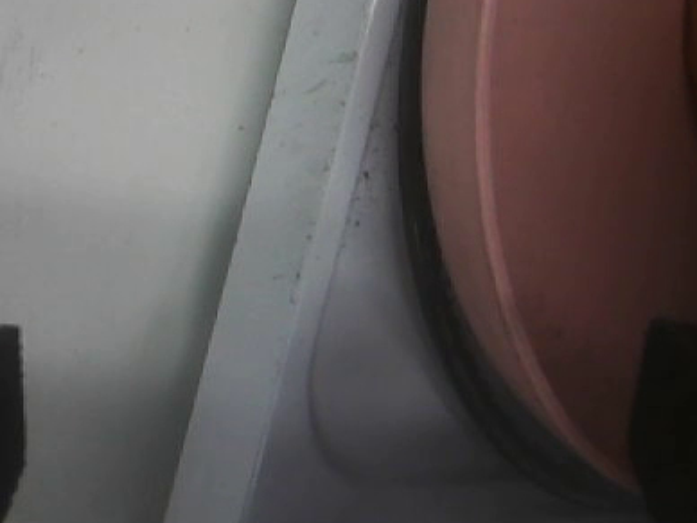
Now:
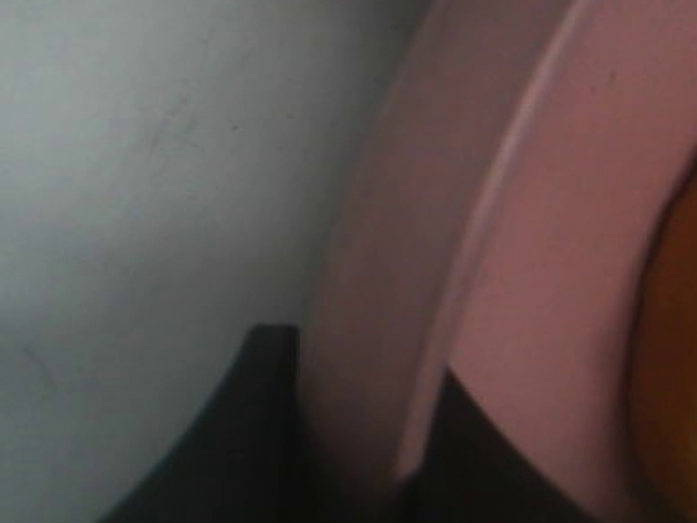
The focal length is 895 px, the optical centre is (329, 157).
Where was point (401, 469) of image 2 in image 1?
on the gripper
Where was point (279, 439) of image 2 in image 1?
on the gripper
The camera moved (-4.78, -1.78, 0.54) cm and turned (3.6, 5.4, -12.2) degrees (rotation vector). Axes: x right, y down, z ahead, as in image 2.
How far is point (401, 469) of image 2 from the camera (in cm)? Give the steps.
In image 1: it moves with the camera, so can't triangulate
Estimated depth ≈ 8.2 cm
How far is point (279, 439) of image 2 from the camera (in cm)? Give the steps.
In image 1: it moves with the camera, so can't triangulate
Estimated depth ≈ 9.0 cm
